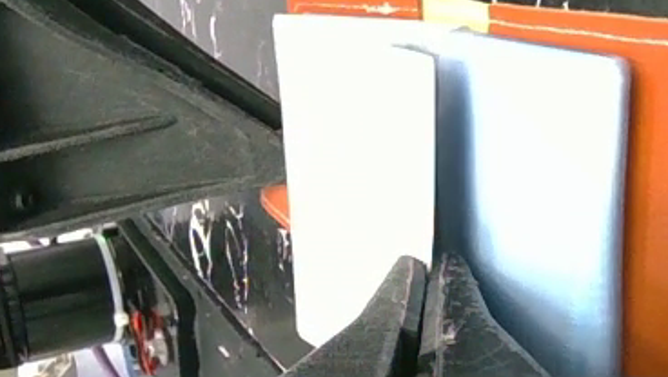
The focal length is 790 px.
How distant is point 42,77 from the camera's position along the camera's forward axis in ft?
0.71

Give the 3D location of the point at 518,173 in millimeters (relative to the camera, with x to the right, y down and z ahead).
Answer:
(28, -2, 116)

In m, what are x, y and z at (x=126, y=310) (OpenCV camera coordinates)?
(-0.112, 0.068, 0.464)

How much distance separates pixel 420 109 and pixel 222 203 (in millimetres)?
205

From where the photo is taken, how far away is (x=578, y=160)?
0.10 m

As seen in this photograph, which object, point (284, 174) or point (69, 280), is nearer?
point (284, 174)

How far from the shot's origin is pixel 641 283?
9.9cm

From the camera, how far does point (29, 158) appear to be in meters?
0.22

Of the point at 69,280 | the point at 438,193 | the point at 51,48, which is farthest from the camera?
the point at 69,280

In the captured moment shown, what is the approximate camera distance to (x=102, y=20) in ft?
0.76

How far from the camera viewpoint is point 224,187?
0.22 meters

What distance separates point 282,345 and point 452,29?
187mm

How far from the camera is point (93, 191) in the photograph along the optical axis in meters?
0.23

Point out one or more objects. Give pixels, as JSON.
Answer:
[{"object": "white card", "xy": [353, 164]}]

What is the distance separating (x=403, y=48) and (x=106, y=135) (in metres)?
0.11

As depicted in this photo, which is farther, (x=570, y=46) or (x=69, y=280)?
(x=69, y=280)

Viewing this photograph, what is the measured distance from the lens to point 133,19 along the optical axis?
232 mm
